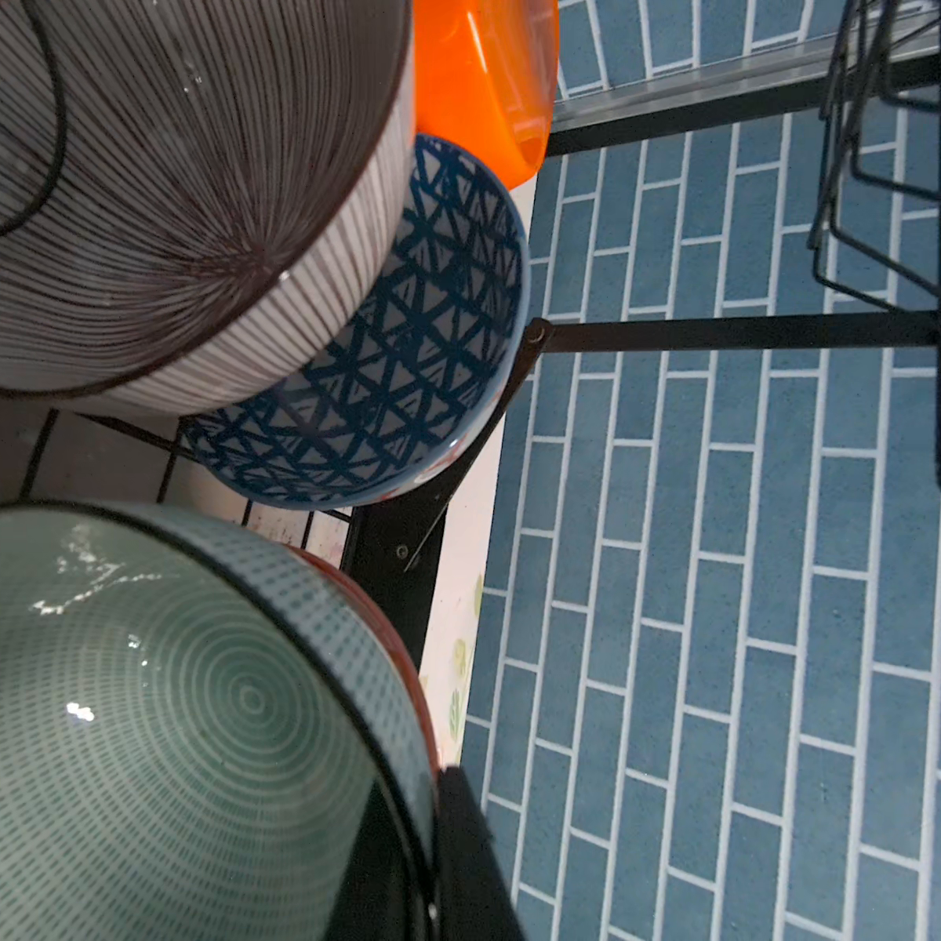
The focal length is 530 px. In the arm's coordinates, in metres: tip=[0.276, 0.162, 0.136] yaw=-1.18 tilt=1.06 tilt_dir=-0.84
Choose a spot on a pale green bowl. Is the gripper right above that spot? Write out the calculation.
Pale green bowl: at (139, 732)
Where the gripper would land: (156, 685)
Offset right in the picture ≈ -0.003 m
Offset up in the picture ≈ -0.012 m
Picture right, in the arm's axes = (cos(yaw), sin(yaw)) = (cos(-1.18), sin(-1.18)) = (0.381, -0.925)
Picture up, in the arm's axes = (-sin(yaw), cos(yaw)) = (0.925, 0.381)
Move = offset right · picture right + offset up · picture up = -0.003 · (0.381, -0.925) + (-0.012) · (0.925, 0.381) = (-0.012, -0.002) m
New position = tip + move = (0.276, 0.162) + (-0.012, -0.002) = (0.264, 0.160) m
Length of the move = √((-0.012)² + (-0.002)²) = 0.012 m
Lined up (within 0.02 m)? 0.012 < 0.02, so yes
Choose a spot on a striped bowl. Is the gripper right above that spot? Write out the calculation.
Striped bowl: at (154, 205)
Where the gripper would land: (156, 685)
Offset right in the picture ≈ 0.024 m
Offset up in the picture ≈ 0.111 m
Picture right, in the arm's axes = (cos(yaw), sin(yaw)) = (cos(-1.18), sin(-1.18)) = (0.381, -0.925)
Picture up, in the arm's axes = (-sin(yaw), cos(yaw)) = (0.925, 0.381)
Move = offset right · picture right + offset up · picture up = 0.024 · (0.381, -0.925) + 0.111 · (0.925, 0.381) = (0.112, 0.020) m
New position = tip + move = (0.276, 0.162) + (0.112, 0.020) = (0.388, 0.182) m
Length of the move = √(0.112² + 0.020²) = 0.114 m
Lined up (within 0.02 m)? 0.114 ≥ 0.02, so no
